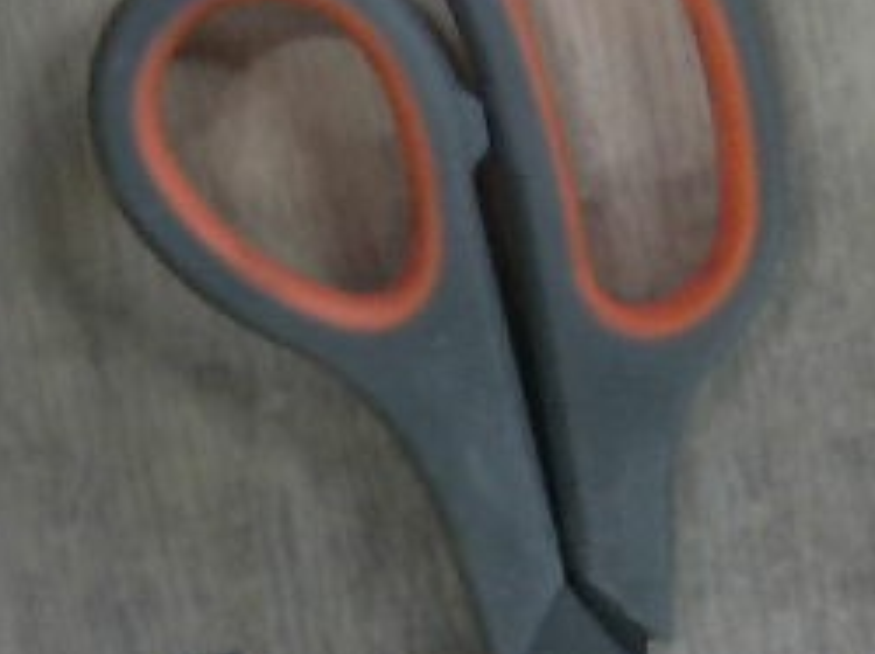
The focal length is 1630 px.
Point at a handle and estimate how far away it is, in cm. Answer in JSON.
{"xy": [621, 365], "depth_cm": 19.4}
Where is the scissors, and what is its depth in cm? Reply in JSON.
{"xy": [537, 407], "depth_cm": 19.6}
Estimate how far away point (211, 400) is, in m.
0.200
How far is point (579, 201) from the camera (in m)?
0.200
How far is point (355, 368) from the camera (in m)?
0.194
